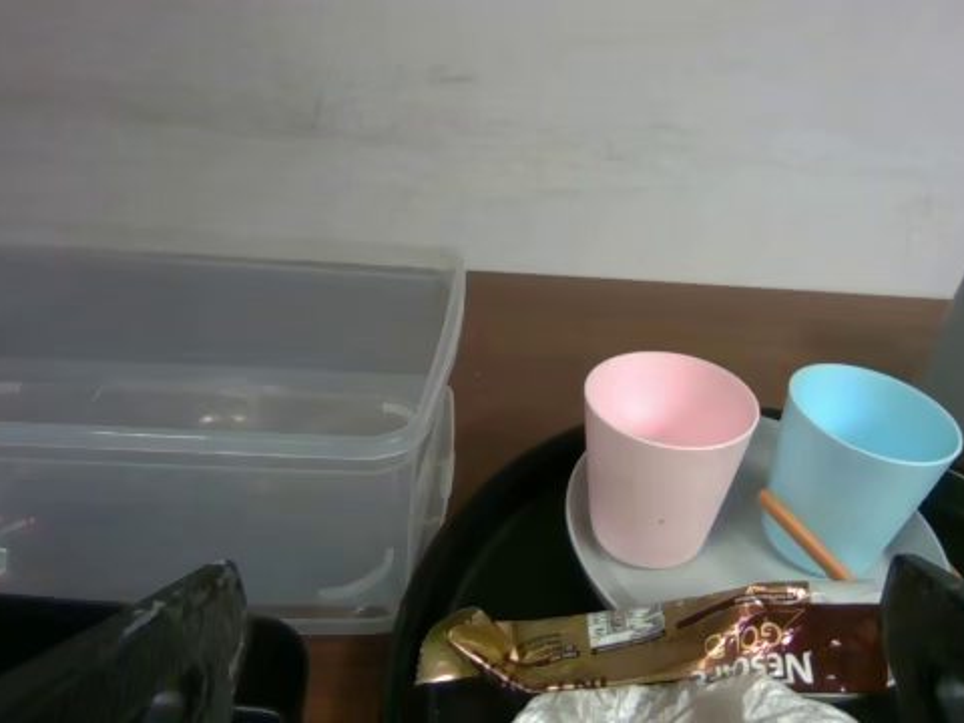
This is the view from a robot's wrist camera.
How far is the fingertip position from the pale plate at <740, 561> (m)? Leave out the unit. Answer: 0.257
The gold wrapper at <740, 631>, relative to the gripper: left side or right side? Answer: right
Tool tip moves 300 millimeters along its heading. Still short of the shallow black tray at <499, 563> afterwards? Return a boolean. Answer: false
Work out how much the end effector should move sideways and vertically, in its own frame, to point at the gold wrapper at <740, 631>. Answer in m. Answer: 0.061 to the right, 0.116 down
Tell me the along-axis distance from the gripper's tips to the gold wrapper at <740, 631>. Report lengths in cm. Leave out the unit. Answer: 9.6
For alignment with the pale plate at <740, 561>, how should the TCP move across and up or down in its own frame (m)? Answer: 0.086 to the right, 0.161 down
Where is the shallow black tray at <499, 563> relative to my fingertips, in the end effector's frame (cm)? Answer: 3.4 to the left, 15.1 down, 16.7 forward
